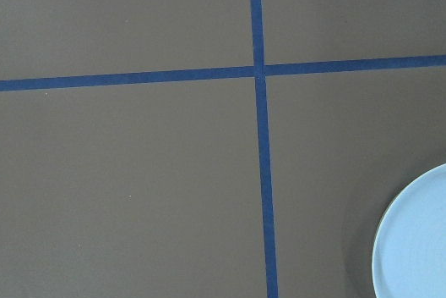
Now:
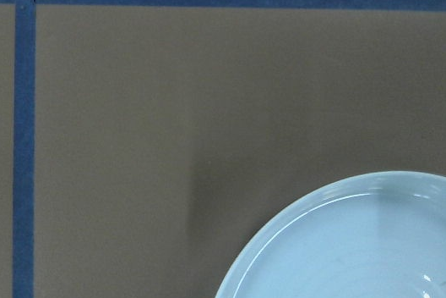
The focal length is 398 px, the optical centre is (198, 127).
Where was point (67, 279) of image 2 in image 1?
[292, 224]
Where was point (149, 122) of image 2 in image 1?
[330, 137]
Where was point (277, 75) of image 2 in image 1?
[402, 106]
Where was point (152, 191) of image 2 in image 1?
[335, 175]
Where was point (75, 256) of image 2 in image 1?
[295, 211]
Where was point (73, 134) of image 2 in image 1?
[290, 145]
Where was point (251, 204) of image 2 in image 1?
[391, 180]
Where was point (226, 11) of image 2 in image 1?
[371, 71]
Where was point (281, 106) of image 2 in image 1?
[405, 123]
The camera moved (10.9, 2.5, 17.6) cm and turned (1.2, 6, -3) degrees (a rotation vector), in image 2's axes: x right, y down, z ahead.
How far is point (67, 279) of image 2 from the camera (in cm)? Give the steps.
In image 1: (292, 224)
Lens distortion: small
Without the rotation = (292, 224) rotated by (-1.2, -6, 3) degrees = (244, 235)
Parallax in x = 244 - 67 = 177 px
Pixels from centre = 244 - 198 = 46 px
Depth = (focal length * move right - pixels from centre * move ahead) / parallax = (398 * 10.9 - 46 * 17.6) / 177 = (4338.2 - 809.6) / 177 = 3528.6 / 177 = 19.9 cm
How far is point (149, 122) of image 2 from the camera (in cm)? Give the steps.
In image 1: (330, 137)
Lens distortion: small
Without the rotation = (330, 137) rotated by (-1.2, -6, 3) degrees = (284, 151)
Parallax in x = 284 - 149 = 135 px
Pixels from centre = 284 - 198 = 86 px
Depth = (focal length * move right - pixels from centre * move ahead) / parallax = (398 * 10.9 - 86 * 17.6) / 135 = (4338.2 - 1513.6) / 135 = 2824.6 / 135 = 20.9 cm
